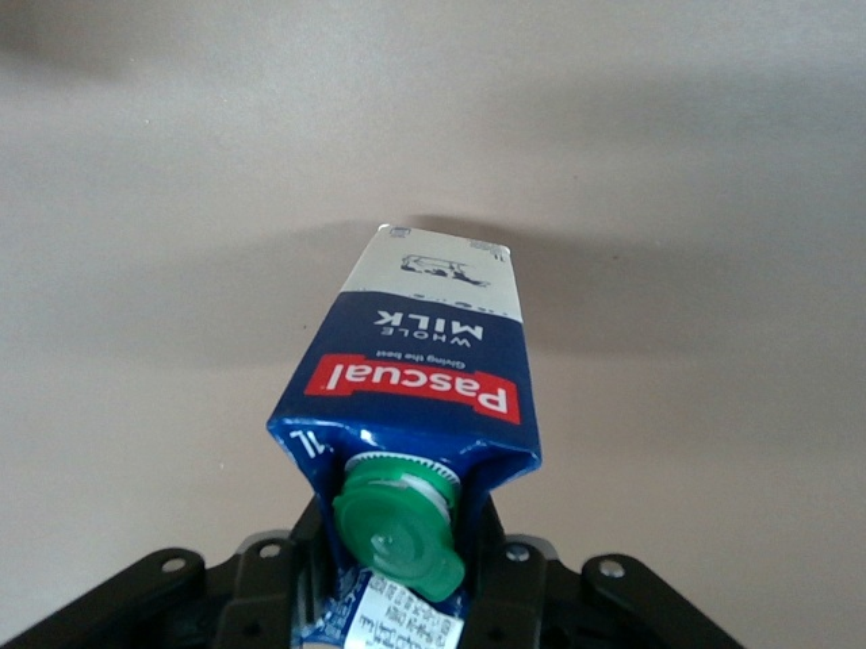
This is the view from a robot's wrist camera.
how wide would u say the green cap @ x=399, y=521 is I'd say 0.03 m.
